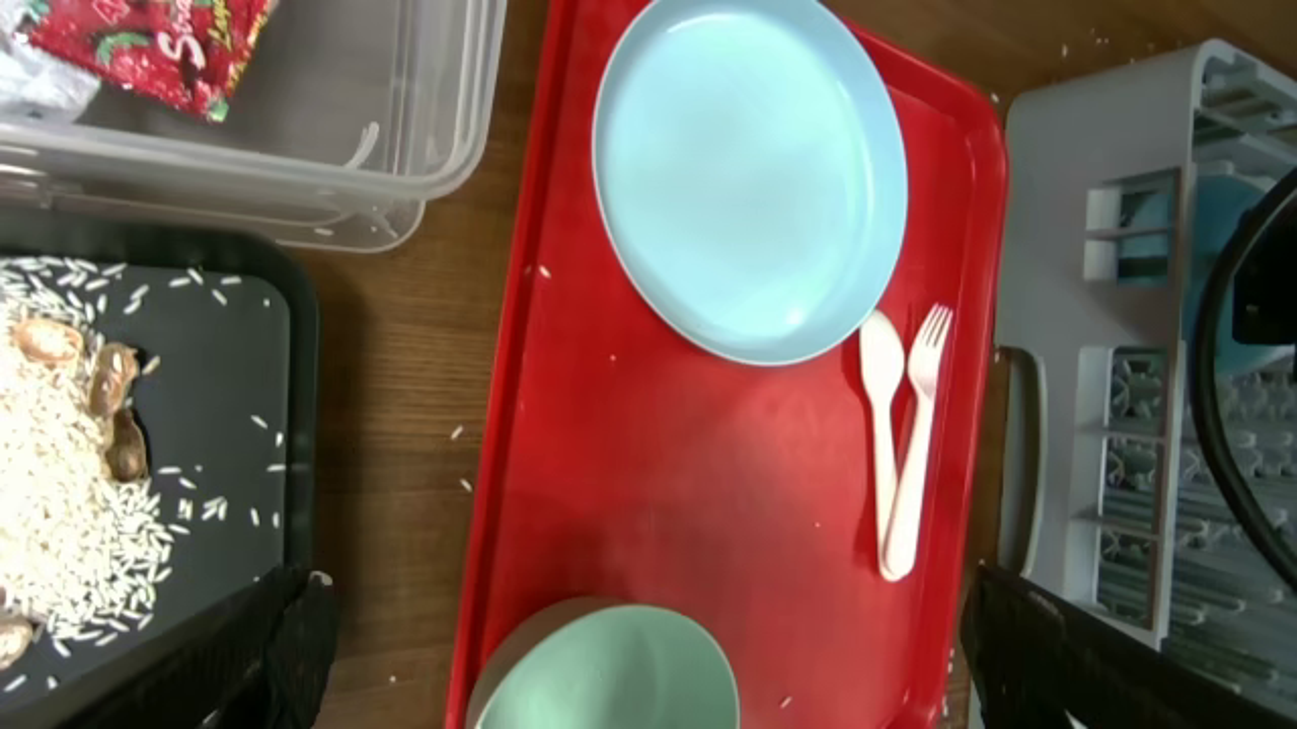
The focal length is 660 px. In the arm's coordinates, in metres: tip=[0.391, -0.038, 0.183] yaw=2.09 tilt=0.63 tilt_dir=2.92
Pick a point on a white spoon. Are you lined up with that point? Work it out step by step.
White spoon: pixel (880, 341)
Spot straight below the gripper: (437, 444)
Offset right in the picture ≈ 0.238 m
Offset up in the picture ≈ 0.047 m
Picture right, in the arm's axes = (cos(yaw), sin(yaw)) = (cos(2.09), sin(2.09)) = (-0.496, 0.868)
Picture up, in the arm's axes = (-sin(yaw), cos(yaw)) = (-0.868, -0.496)
Move = offset right · picture right + offset up · picture up = 0.238 · (-0.496, 0.868) + 0.047 · (-0.868, -0.496) = (-0.159, 0.183) m
New position = tip + move = (0.391, -0.038) + (-0.159, 0.183) = (0.232, 0.145) m
Length of the move = √((-0.159)² + 0.183²) = 0.242 m
Lined up (within 0.02 m)? 0.242 ≥ 0.02, so no
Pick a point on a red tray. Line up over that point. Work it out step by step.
Red tray: pixel (677, 493)
Spot straight below the gripper: (437, 444)
Offset right in the picture ≈ 0.113 m
Offset up in the picture ≈ -0.029 m
Picture right, in the arm's axes = (cos(yaw), sin(yaw)) = (cos(2.09), sin(2.09)) = (-0.496, 0.868)
Picture up, in the arm's axes = (-sin(yaw), cos(yaw)) = (-0.868, -0.496)
Move = offset right · picture right + offset up · picture up = 0.113 · (-0.496, 0.868) + (-0.029) · (-0.868, -0.496) = (-0.031, 0.112) m
New position = tip + move = (0.391, -0.038) + (-0.031, 0.112) = (0.360, 0.074) m
Length of the move = √((-0.031)² + 0.112²) = 0.116 m
Lined up before the move (within 0.02 m)? 0.116 ≥ 0.02, so no
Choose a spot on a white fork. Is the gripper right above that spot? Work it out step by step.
White fork: pixel (929, 343)
Spot straight below the gripper: (437, 444)
Offset right in the picture ≈ 0.278 m
Offset up in the picture ≈ 0.047 m
Picture right, in the arm's axes = (cos(yaw), sin(yaw)) = (cos(2.09), sin(2.09)) = (-0.496, 0.868)
Picture up, in the arm's axes = (-sin(yaw), cos(yaw)) = (-0.868, -0.496)
Move = offset right · picture right + offset up · picture up = 0.278 · (-0.496, 0.868) + 0.047 · (-0.868, -0.496) = (-0.179, 0.218) m
New position = tip + move = (0.391, -0.038) + (-0.179, 0.218) = (0.212, 0.180) m
Length of the move = √((-0.179)² + 0.218²) = 0.282 m
Lined up (within 0.02 m)? 0.282 ≥ 0.02, so no
